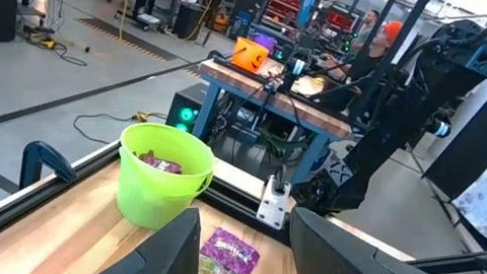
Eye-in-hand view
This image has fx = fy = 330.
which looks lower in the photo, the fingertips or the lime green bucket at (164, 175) In the photo, the fingertips appear lower than the lime green bucket at (164, 175).
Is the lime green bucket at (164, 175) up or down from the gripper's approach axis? You'd move down.
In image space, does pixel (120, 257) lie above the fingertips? No.
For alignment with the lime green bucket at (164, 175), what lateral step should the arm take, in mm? About 83 millimeters left.
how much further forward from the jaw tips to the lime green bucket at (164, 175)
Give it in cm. That'd be 30.6 centimeters.
